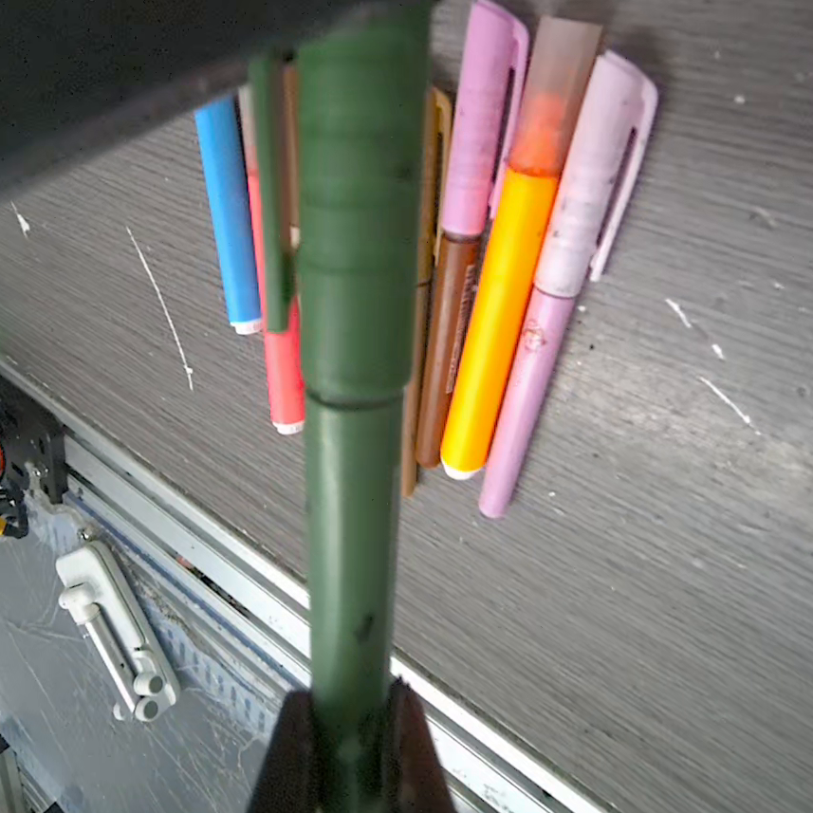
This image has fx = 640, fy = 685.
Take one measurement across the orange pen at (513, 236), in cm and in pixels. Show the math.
True span: about 13.0 cm
Edge pixels: (449, 475), (572, 21)
Apparent span = sqrt((572 - 449)^2 + (475 - 21)^2) = 470 px
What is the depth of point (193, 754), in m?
0.43
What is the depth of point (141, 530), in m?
0.39
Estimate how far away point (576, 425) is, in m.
0.20
